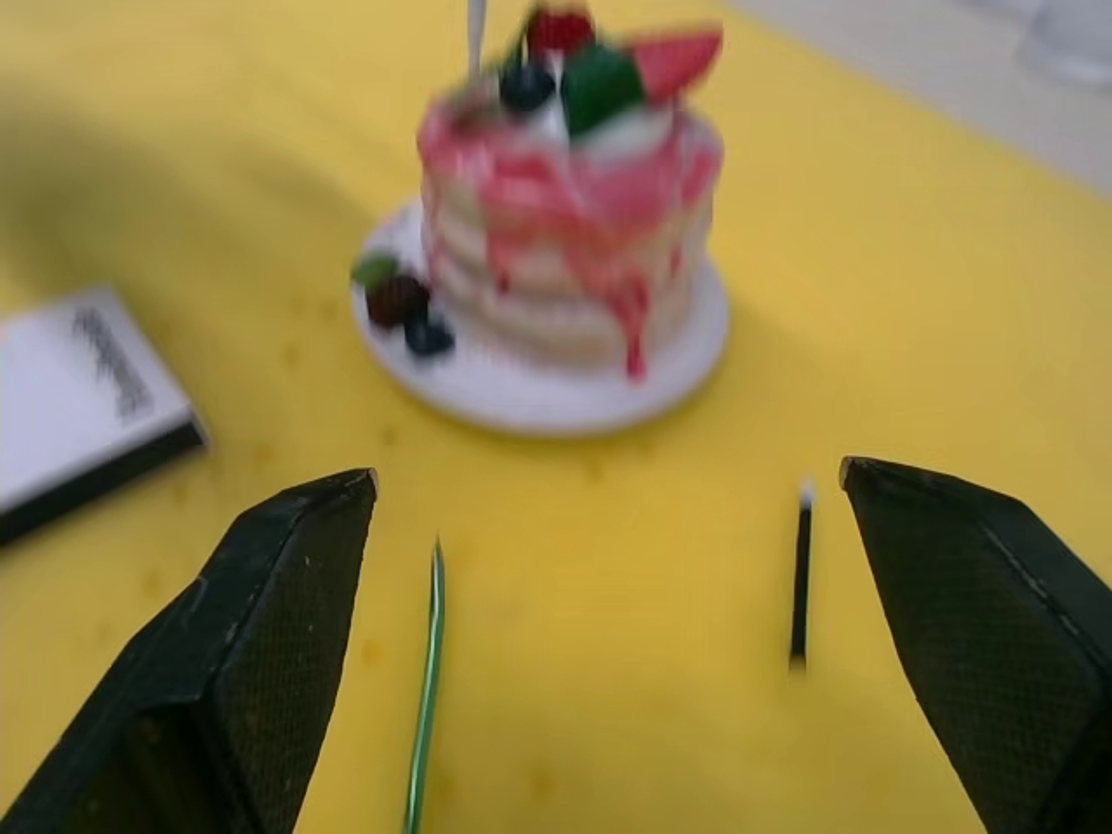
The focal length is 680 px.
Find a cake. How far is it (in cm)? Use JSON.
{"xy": [574, 169], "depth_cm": 16.4}
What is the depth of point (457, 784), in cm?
14.1
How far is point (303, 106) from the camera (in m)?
0.30
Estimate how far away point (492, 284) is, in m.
0.18
